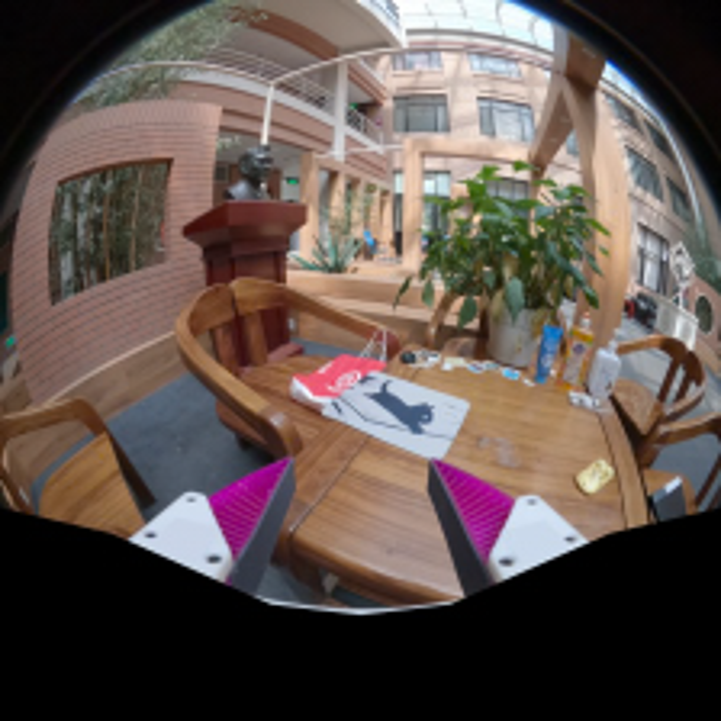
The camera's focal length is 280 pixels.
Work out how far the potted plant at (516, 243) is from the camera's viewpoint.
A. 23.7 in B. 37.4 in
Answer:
B
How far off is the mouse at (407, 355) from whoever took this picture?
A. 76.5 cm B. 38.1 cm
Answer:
A
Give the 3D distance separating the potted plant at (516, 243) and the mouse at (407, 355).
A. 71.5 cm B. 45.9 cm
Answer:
A
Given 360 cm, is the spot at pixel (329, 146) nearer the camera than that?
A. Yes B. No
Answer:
B
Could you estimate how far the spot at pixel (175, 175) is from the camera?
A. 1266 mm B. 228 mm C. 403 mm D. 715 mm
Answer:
A
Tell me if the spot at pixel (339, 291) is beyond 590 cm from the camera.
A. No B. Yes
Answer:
A
